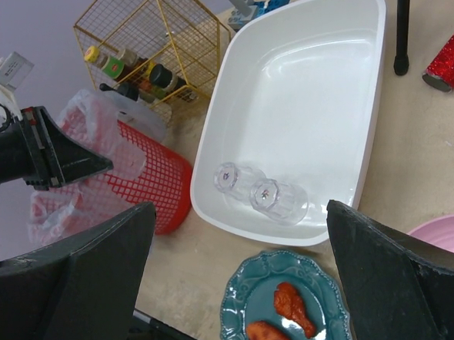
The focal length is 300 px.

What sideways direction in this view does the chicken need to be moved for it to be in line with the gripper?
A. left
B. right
A

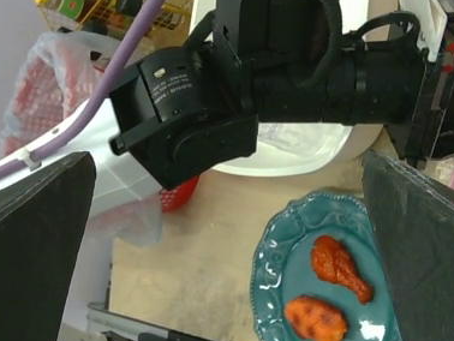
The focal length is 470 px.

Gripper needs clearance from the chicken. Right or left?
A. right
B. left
B

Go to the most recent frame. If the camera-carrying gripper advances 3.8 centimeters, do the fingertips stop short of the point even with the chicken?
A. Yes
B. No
A

